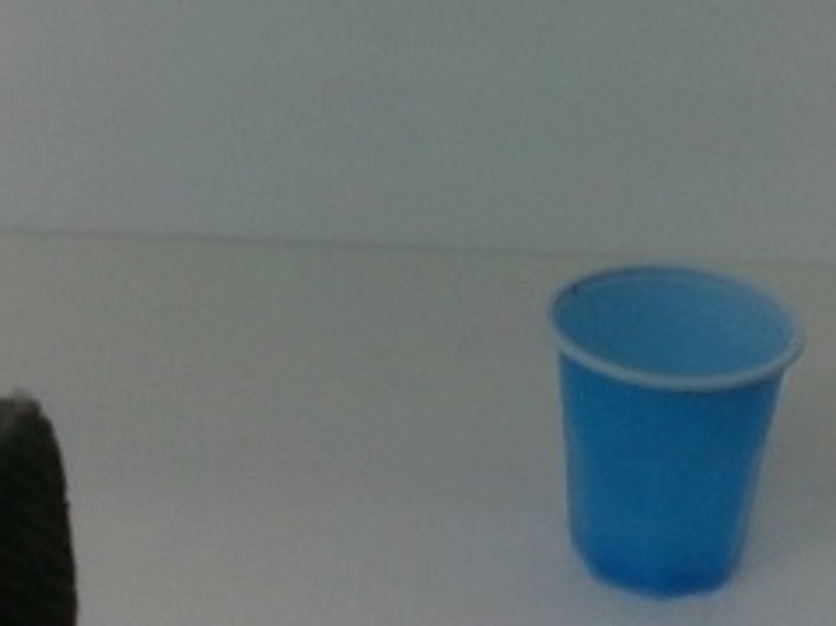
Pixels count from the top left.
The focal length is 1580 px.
### Estimate the cup's real width, not how big it looks in the image. Report lengths in cm. A rough figure will do. Number only.
6

### the depth at the cup, in cm? A rough figure will do. Number only.
46

